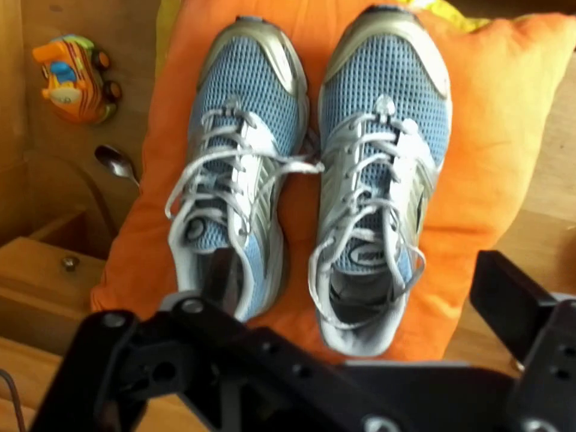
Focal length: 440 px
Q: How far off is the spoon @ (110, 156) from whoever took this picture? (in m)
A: ~0.666 meters
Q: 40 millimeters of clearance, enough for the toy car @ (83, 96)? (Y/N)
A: N
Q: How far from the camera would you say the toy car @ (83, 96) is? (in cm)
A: ~59.6 centimeters
